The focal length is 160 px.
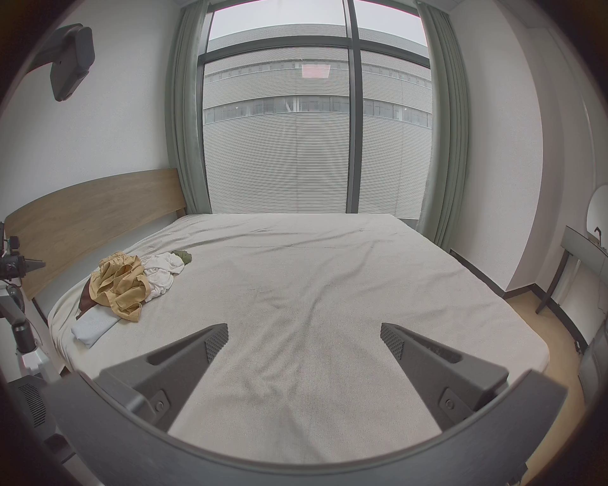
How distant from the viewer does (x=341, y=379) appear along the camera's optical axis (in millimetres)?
254

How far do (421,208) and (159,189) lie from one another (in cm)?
228.8

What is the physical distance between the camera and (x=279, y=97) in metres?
1.125

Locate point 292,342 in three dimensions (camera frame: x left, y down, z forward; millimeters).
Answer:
(25, 221, 335)

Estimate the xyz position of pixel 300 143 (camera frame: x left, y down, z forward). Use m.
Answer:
(0.022, -0.870, 1.292)

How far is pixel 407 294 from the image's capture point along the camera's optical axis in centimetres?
45.8

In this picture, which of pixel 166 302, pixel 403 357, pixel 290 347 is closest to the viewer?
pixel 403 357

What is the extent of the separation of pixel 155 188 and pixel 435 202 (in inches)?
93.10

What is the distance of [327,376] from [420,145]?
1.728 metres

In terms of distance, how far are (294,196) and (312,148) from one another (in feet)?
1.494

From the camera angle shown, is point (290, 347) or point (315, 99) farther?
point (315, 99)

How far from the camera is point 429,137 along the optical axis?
1085mm

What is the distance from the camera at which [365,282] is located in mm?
525

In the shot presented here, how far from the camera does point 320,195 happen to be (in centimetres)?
146.5

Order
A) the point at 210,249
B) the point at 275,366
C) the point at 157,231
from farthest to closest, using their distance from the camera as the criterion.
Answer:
the point at 157,231
the point at 210,249
the point at 275,366

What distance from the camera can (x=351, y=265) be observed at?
2.041 feet

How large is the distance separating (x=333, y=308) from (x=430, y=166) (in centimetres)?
150.3

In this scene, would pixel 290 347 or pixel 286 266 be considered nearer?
pixel 290 347

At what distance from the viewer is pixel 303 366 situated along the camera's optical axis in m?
0.281

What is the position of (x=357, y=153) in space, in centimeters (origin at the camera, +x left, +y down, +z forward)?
(-43.9, -72.9, 120.3)

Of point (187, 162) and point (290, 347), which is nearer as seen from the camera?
point (290, 347)

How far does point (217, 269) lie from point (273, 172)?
3.544ft

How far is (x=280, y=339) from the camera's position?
0.342 metres
